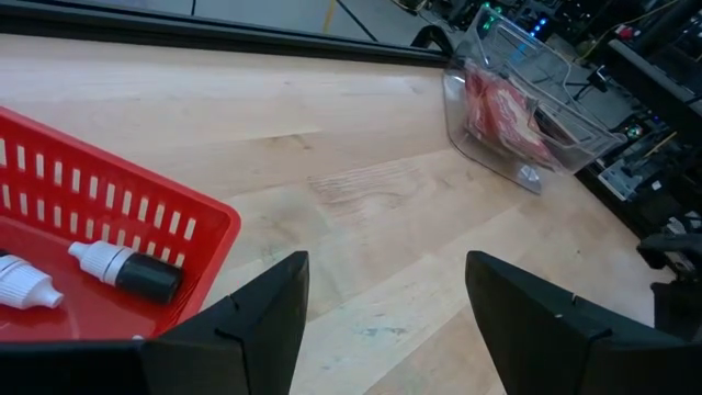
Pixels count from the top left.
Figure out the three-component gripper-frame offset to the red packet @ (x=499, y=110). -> 17.0 cm right, 1.2 cm up, 35.7 cm forward.
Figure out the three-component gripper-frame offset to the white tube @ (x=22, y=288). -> 13.8 cm left, 2.2 cm down, 1.9 cm forward.
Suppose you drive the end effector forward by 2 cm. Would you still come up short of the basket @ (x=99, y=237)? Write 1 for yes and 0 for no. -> 1
